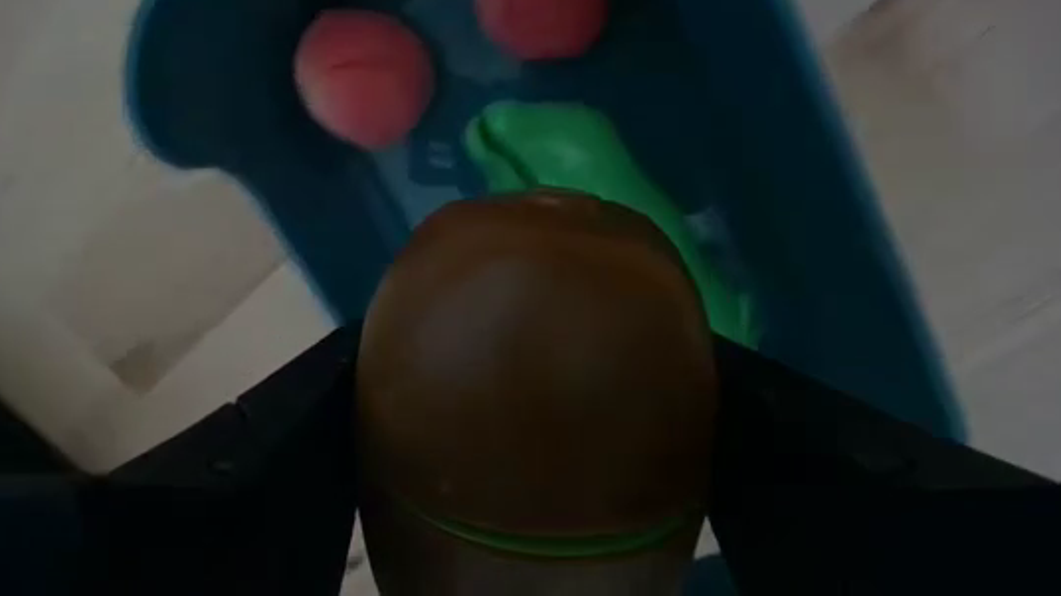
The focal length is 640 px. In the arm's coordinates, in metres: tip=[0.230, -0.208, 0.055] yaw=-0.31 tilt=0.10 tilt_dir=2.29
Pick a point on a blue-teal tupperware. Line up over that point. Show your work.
Blue-teal tupperware: pixel (701, 74)
Where the gripper would land: (520, 357)
Gap right in the image ≈ 0.040 m
Gap up in the image ≈ 0.044 m
Image right, in the arm's axes = (cos(yaw), sin(yaw)) = (cos(-0.31), sin(-0.31)) = (0.952, -0.305)
Image up, in the arm's axes = (-sin(yaw), cos(yaw)) = (0.305, 0.952)
Move = gap right · image right + gap up · image up = 0.040 · (0.952, -0.305) + 0.044 · (0.305, 0.952) = (0.051, 0.030) m
Goal = tip + move = (0.230, -0.208) + (0.051, 0.030) = (0.281, -0.178) m
Distance to move = √(0.051² + 0.030²) = 0.059 m
Lined up before the move (within 0.02 m)? 0.059 ≥ 0.02, so no
